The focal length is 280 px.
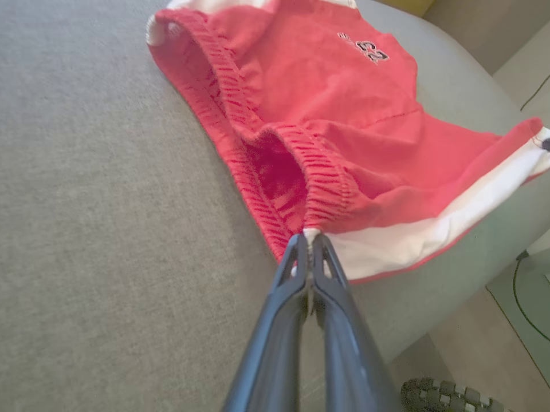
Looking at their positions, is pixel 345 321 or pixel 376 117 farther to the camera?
pixel 376 117

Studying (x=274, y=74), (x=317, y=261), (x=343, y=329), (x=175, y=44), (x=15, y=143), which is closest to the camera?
(x=343, y=329)

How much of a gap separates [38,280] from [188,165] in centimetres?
8.9

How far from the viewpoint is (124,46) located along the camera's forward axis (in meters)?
0.20

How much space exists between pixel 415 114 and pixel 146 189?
24.1 cm

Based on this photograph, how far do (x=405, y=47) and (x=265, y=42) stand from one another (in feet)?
0.94

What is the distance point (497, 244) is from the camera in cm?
28.6

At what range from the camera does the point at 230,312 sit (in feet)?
0.50

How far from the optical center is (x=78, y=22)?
200 millimetres

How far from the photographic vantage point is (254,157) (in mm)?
177

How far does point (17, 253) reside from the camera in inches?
5.09

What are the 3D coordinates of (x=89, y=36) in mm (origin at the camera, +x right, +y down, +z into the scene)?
(-121, -111, 197)

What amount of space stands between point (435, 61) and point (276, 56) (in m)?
0.35

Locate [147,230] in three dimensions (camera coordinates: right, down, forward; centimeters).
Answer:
(-6.5, 1.3, 15.2)

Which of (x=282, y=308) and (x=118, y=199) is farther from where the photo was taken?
(x=118, y=199)

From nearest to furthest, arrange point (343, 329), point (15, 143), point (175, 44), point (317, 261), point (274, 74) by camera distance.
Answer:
point (343, 329), point (317, 261), point (15, 143), point (175, 44), point (274, 74)

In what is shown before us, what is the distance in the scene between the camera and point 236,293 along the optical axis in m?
0.16

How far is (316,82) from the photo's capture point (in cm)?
23.8

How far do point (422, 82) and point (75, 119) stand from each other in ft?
1.28

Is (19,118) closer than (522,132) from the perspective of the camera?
Yes

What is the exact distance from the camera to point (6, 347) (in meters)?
0.12

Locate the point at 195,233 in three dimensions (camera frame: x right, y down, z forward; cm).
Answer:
(-4.3, 1.6, 16.1)

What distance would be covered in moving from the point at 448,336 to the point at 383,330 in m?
0.58
